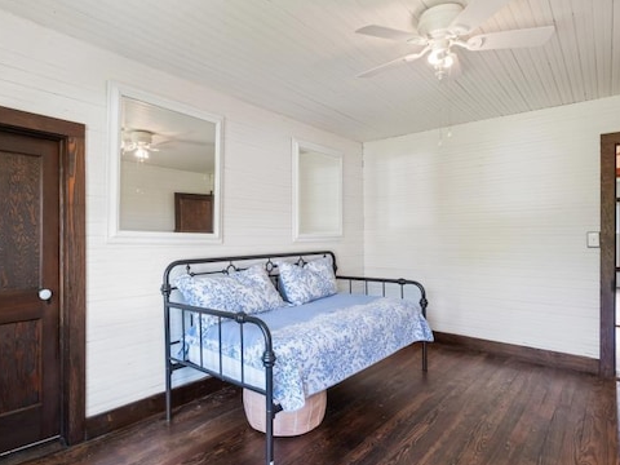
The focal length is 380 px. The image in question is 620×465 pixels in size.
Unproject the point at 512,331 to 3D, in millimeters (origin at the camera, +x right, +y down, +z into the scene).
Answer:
(2064, 1018, 4107)

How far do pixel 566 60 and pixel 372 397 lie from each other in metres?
2.85

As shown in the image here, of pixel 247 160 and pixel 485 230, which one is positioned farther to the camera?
pixel 485 230

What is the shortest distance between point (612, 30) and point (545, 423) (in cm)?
252

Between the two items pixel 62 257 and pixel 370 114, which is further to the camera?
pixel 370 114

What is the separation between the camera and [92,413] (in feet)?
7.69

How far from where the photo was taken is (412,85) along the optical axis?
323 centimetres

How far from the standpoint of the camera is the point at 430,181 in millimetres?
4603

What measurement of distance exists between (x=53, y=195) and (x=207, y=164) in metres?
1.17

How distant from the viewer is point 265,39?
7.93ft

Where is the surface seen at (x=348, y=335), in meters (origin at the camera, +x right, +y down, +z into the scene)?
(0.24, 0.68, 2.56)

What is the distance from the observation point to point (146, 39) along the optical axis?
7.68ft

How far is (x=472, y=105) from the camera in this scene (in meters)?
3.76

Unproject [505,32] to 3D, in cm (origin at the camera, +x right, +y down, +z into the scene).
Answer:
(102, -105, 210)

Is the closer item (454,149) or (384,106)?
(384,106)

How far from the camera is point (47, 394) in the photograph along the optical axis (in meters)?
2.26

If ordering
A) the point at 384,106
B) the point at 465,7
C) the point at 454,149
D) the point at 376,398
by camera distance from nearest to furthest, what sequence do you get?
the point at 465,7 < the point at 376,398 < the point at 384,106 < the point at 454,149

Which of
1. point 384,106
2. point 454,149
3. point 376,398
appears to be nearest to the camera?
point 376,398

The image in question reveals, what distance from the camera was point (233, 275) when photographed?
9.91 ft

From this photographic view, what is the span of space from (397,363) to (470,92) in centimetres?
259

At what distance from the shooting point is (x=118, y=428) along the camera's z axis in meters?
2.45

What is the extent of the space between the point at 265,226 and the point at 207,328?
1.33 metres

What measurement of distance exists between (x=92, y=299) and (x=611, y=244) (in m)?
4.25
